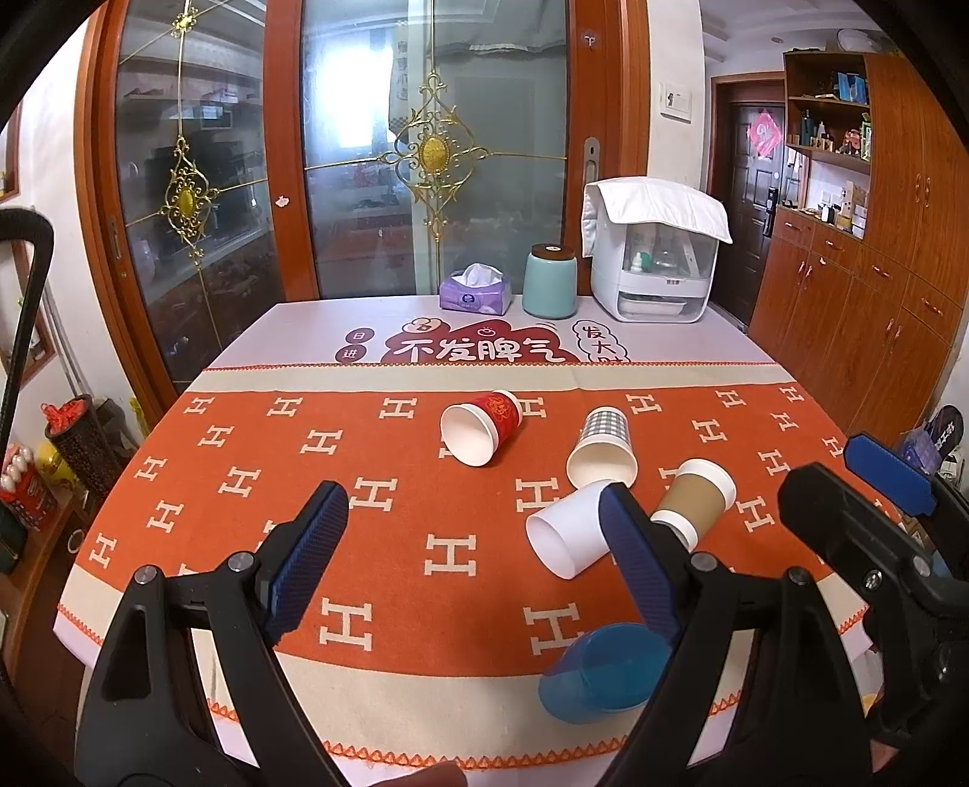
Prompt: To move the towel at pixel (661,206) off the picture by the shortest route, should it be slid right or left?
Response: right

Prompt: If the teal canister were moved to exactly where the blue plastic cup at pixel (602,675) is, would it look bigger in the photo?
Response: yes

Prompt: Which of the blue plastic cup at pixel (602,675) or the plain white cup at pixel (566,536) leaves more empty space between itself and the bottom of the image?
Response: the plain white cup

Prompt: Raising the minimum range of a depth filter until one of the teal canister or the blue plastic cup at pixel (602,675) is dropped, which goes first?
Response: the blue plastic cup

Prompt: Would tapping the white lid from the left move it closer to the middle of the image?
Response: no

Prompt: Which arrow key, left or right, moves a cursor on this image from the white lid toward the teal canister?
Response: left

